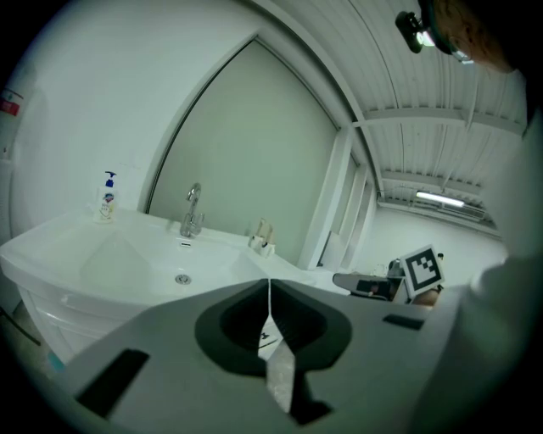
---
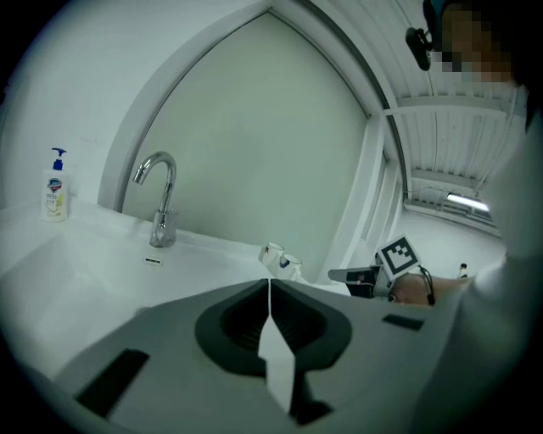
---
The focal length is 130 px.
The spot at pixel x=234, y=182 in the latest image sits 1.9 feet from the camera.
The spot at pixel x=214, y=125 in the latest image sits 1.5 feet from the camera.
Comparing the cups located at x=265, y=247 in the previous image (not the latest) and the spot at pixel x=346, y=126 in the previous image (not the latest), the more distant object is the spot at pixel x=346, y=126 in the previous image (not the latest).
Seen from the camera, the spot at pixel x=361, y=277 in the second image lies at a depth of 0.7 feet.
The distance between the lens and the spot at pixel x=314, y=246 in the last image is 3.4 feet.
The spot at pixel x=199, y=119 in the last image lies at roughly 1.4 feet from the camera.
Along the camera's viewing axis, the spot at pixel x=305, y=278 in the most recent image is 3.7 feet out.
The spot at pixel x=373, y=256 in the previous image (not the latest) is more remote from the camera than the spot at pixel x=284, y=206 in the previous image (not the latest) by 6.6 feet.
